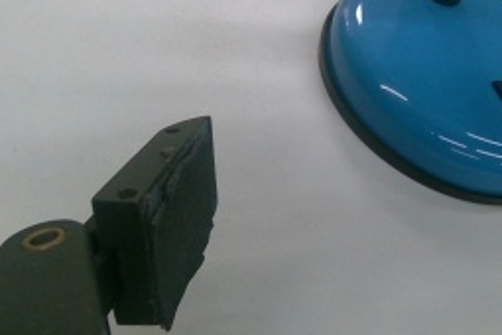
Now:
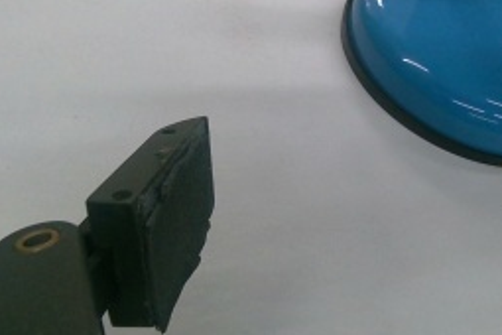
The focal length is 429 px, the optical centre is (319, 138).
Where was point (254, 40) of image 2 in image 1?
[224, 61]
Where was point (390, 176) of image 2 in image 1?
[364, 216]
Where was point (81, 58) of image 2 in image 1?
[28, 79]
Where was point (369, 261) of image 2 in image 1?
[337, 315]
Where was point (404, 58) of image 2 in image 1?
[383, 85]
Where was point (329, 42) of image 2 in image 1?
[305, 63]
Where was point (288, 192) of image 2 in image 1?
[251, 235]
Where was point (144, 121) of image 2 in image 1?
[94, 153]
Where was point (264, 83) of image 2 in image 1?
[232, 110]
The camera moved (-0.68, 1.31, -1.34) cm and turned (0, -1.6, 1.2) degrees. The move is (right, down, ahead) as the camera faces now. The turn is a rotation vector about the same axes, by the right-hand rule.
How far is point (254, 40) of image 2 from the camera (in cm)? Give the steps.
Match in image 1: (224, 61)
Lens distortion: small
With the camera's turn undone = (224, 61) rotated by (0, 1.6, -1.2) degrees = (235, 63)
Disparity in y = 63 - 40 = 23 px
Pixels from centre = 63 - 138 = -75 px
Depth = (focal length * move down - pixels from centre * move ahead) / disparity = (429 * 1.31 - (-75) * (-1.34)) / 23 = (561.99 - 100.5) / 23 = 461.49 / 23 = 20.1 cm
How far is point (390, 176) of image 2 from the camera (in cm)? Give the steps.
Match in image 1: (364, 216)
Lens distortion: small
With the camera's turn undone = (364, 216) rotated by (0, 1.6, -1.2) degrees = (378, 215)
Disparity in y = 215 - 176 = 39 px
Pixels from centre = 215 - 138 = 77 px
Depth = (focal length * move down - pixels from centre * move ahead) / disparity = (429 * 1.31 - 77 * (-1.34)) / 39 = (561.99 - (-103.18)) / 39 = 665.17 / 39 = 17.1 cm
